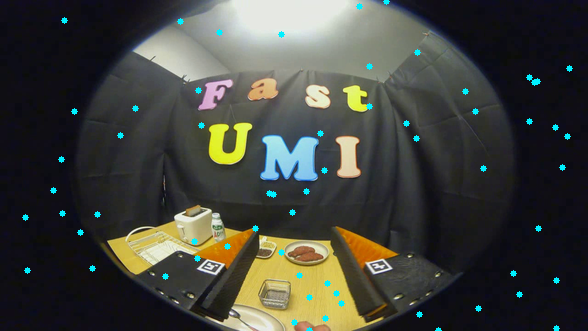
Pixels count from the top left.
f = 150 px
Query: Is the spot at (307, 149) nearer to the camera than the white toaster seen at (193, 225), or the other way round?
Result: the white toaster seen at (193, 225)
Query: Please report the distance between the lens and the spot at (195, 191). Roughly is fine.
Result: 85 cm
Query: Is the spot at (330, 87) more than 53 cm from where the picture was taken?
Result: yep
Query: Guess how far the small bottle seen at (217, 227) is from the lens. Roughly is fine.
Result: 54 cm
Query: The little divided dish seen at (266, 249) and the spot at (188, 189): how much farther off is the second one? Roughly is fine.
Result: 26 cm
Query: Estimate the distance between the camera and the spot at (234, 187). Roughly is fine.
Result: 88 cm
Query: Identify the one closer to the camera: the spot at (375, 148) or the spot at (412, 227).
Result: the spot at (412, 227)
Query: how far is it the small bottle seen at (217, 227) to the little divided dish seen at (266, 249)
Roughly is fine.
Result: 24 cm
